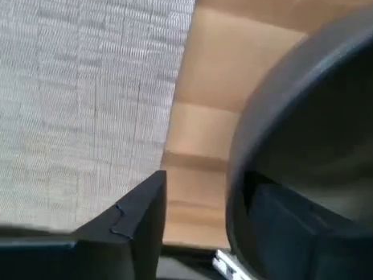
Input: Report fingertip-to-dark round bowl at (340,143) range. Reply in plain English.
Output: Something like 83mm.
